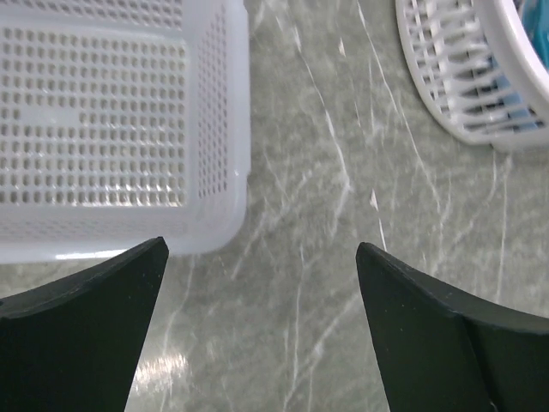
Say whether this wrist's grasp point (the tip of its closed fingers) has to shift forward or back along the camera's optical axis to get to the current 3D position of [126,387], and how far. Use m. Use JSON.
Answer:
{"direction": "back", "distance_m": 0.036}

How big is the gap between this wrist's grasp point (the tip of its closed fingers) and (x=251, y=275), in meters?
0.23

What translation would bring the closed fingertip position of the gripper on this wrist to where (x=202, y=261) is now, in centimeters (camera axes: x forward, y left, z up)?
(20.9, 7.0, -3.9)

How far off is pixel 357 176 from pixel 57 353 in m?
0.38

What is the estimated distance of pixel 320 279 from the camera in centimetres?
39.3

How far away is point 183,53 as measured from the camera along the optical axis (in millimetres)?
370

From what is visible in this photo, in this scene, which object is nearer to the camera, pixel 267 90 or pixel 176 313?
pixel 176 313

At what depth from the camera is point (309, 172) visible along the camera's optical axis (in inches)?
15.69

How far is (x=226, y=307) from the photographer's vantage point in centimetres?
36.2

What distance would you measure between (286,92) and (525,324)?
0.37 m

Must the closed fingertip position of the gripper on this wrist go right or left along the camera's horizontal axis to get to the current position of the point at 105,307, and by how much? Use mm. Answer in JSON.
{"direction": "left", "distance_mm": 43}

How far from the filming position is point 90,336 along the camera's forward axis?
0.09m

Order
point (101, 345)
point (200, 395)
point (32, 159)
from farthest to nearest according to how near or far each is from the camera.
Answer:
1. point (200, 395)
2. point (32, 159)
3. point (101, 345)

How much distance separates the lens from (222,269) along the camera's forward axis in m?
0.36

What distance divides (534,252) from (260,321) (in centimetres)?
41.4

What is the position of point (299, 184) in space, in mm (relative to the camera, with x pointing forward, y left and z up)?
(394, -31, 28)

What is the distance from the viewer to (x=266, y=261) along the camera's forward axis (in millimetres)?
377

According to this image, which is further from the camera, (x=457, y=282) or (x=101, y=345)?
(x=457, y=282)

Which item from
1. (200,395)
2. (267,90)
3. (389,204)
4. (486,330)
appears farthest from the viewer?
(389,204)

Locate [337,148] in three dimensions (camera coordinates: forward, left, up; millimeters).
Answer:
(411, -79, 73)

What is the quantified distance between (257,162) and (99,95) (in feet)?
0.58

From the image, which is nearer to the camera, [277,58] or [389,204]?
[277,58]

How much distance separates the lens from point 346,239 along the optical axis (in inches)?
15.95

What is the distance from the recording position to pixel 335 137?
16.19 inches

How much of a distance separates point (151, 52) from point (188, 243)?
23.0 cm

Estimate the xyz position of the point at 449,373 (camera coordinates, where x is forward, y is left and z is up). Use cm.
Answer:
(7.1, -3.8, -3.5)

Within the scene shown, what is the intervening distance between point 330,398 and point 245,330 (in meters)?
0.13
